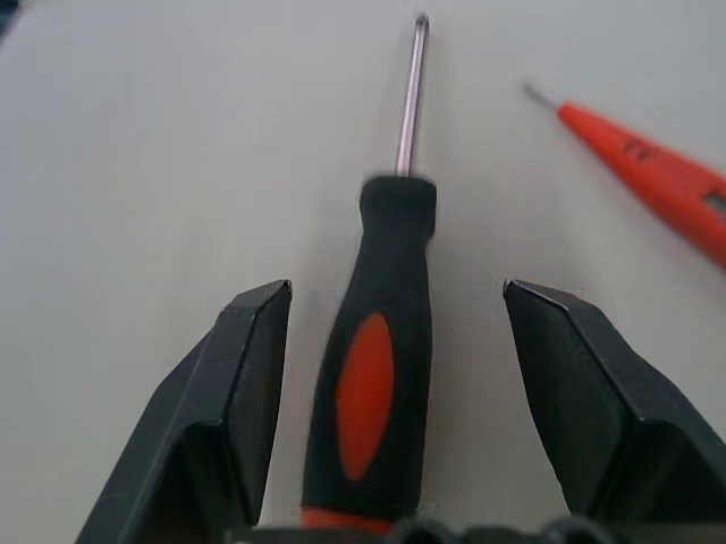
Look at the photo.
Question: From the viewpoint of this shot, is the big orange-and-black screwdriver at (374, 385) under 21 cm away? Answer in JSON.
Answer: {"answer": true}

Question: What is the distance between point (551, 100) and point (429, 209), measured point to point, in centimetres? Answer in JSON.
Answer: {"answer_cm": 7.9}

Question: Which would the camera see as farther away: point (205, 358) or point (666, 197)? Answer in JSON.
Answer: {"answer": "point (666, 197)"}

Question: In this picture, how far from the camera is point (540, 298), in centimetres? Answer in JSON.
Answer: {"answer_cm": 8.7}

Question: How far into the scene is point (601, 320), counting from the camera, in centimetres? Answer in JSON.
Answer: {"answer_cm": 7.3}

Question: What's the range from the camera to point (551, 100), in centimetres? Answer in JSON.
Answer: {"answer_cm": 16.2}

